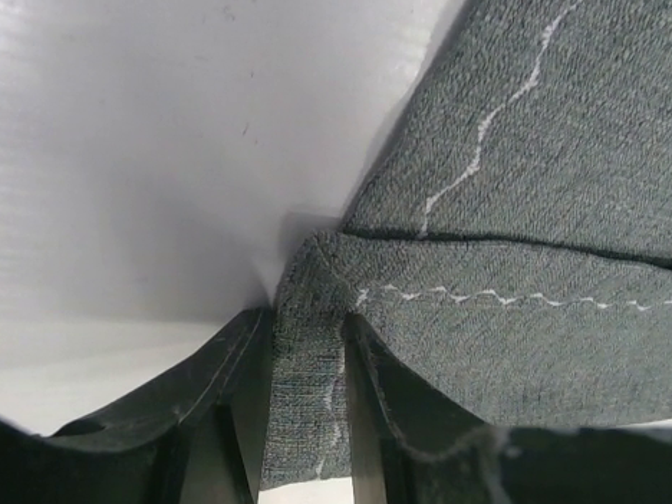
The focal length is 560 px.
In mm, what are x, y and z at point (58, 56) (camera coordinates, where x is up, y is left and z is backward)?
(30, 43, -86)

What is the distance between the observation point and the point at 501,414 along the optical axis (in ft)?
0.75

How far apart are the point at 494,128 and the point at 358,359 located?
0.197 feet

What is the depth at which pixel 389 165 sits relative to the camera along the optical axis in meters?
0.12

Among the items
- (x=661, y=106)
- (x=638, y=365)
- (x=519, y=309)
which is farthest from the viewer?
(x=638, y=365)

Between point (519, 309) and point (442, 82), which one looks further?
point (519, 309)

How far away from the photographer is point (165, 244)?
121 millimetres

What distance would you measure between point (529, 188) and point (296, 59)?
74 mm

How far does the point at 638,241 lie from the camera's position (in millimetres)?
177

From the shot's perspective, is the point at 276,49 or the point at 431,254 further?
the point at 431,254

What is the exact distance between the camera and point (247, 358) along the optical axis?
0.348 feet

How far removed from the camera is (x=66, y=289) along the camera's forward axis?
0.12 metres

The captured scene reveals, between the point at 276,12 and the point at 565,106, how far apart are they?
7.1 cm

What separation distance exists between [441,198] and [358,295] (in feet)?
0.11

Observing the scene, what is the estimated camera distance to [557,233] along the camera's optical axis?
0.528ft

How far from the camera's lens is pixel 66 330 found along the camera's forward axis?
0.13m

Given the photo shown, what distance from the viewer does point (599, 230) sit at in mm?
166

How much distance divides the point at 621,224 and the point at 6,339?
0.17m

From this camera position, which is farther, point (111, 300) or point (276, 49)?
point (111, 300)

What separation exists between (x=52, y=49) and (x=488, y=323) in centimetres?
14.4

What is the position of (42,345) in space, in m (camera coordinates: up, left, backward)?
(-0.023, 0.071, -0.133)

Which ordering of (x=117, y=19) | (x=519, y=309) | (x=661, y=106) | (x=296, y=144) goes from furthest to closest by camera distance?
(x=519, y=309) > (x=661, y=106) > (x=296, y=144) > (x=117, y=19)

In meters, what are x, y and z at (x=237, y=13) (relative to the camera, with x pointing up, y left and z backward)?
(0.038, 0.016, -0.090)
